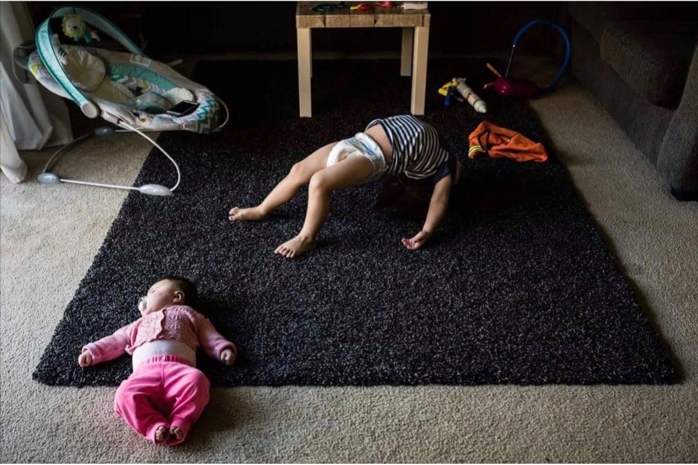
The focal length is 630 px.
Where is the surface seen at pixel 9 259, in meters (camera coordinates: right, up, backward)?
(-1.06, -0.08, -1.98)

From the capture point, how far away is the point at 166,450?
1.39 m

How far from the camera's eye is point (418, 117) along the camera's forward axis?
2814 millimetres

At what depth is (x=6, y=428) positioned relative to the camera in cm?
146

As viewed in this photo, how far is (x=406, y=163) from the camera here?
203 cm

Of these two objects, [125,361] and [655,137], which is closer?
[125,361]

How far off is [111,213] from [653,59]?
1.95m

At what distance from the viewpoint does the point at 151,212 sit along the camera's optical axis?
218 centimetres

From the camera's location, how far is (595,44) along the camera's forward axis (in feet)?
9.36

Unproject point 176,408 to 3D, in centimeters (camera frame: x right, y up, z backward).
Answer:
(-39, -40, -142)

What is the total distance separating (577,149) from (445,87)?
0.71 meters

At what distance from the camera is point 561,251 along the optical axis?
1980mm

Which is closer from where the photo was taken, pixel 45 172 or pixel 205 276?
pixel 205 276

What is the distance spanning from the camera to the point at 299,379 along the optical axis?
154 cm

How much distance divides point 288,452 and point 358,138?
1052mm

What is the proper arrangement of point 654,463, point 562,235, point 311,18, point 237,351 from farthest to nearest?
point 311,18 > point 562,235 > point 237,351 > point 654,463

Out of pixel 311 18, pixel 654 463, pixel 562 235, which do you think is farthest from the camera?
pixel 311 18

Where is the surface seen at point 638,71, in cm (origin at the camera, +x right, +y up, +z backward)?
(103, 58, -226)

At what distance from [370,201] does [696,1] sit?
1686 millimetres

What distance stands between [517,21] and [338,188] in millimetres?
1975

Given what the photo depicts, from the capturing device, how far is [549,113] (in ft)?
9.34

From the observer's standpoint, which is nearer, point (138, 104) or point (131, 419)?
point (131, 419)

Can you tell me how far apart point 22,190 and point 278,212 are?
975 mm
